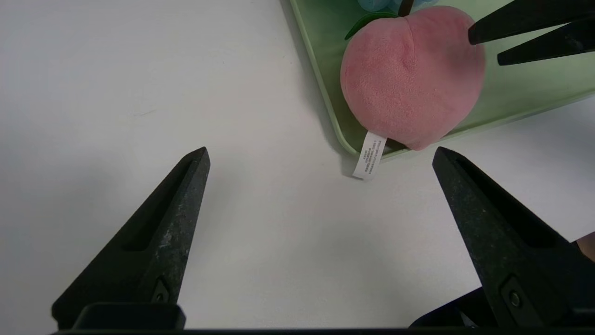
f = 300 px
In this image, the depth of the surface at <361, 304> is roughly 25.5 cm.
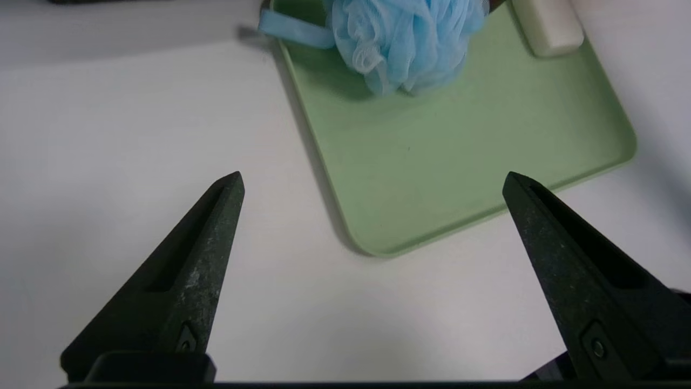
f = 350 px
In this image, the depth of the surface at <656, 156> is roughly 42.3 cm.
